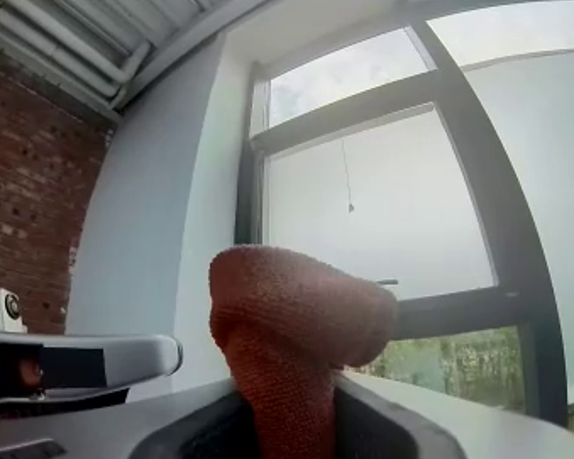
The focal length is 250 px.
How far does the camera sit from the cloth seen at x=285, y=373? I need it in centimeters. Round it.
7 cm from the camera.
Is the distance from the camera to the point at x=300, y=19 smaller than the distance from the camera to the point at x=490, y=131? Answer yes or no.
No.
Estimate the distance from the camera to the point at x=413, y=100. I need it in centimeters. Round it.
The point at x=413, y=100 sits about 91 cm away.
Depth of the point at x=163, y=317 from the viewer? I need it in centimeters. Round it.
73 cm from the camera.
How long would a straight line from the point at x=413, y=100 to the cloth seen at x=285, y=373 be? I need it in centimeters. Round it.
Best guess: 113 cm.
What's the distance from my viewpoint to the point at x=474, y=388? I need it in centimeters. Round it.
Close to 58 cm.
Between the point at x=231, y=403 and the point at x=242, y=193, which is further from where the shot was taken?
It's the point at x=242, y=193.
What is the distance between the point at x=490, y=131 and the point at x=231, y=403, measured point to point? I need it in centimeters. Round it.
Straight line: 99 cm.
